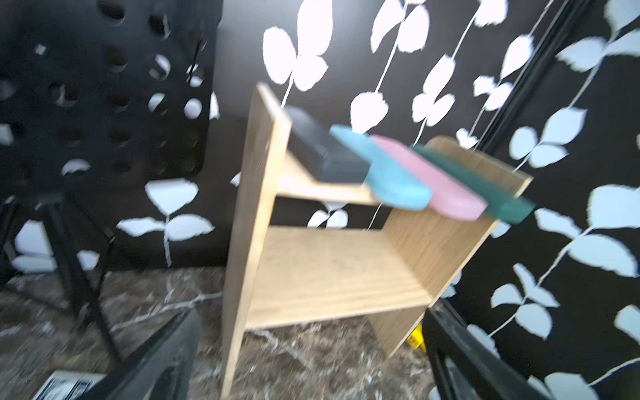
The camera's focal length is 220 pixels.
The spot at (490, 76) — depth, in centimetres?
~63.6 centimetres
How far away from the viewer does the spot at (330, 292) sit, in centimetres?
~39.6 centimetres
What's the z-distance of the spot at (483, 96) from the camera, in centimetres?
~66.4 centimetres
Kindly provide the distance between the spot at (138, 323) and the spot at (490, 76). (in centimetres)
~104.2 centimetres
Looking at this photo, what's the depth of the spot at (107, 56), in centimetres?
~24.4 centimetres
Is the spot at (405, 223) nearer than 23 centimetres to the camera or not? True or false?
false
